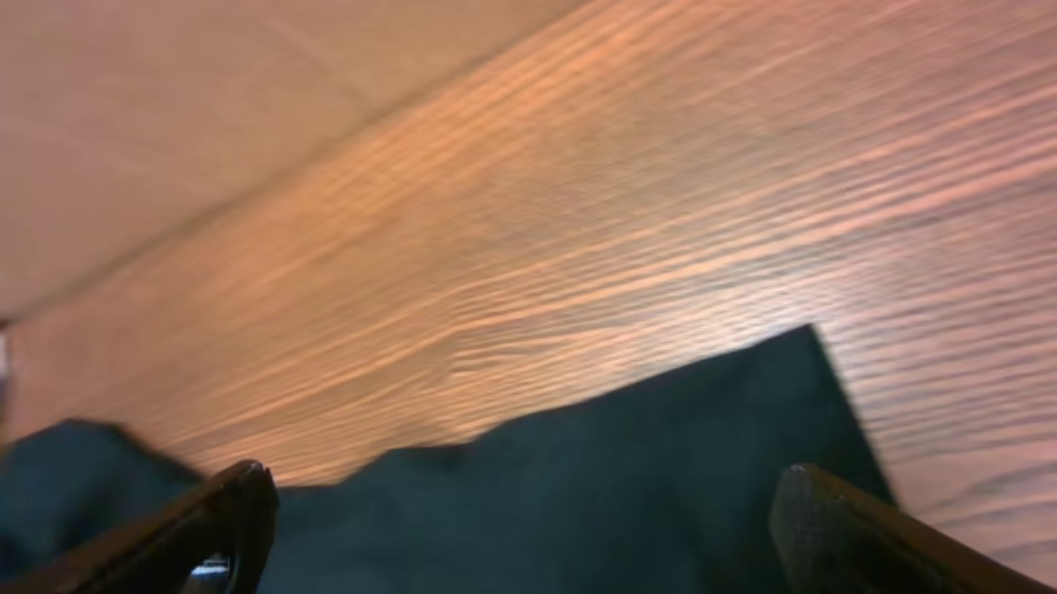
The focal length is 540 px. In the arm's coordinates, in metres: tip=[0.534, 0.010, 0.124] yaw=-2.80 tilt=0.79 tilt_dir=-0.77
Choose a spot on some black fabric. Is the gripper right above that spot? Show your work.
Black fabric: at (603, 497)
Spot straight below the gripper: (663, 462)
Offset right in the image ~ -0.025 m
Offset up in the image ~ -0.014 m
Image right, in the arm's axes = (cos(yaw), sin(yaw)) = (cos(-2.80), sin(-2.80)) = (-0.942, -0.335)
Image up, in the arm's axes = (-sin(yaw), cos(yaw)) = (0.335, -0.942)
Move = offset right * image right + offset up * image up = -0.025 * (-0.942, -0.335) + (-0.014) * (0.335, -0.942) = (0.019, 0.022) m
Target = tip + move = (0.534, 0.010) + (0.019, 0.022) = (0.553, 0.032) m
Length of the move = sqrt(0.019**2 + 0.022**2) = 0.029 m
Lined up (within 0.02 m)? 0.029 >= 0.02, so no
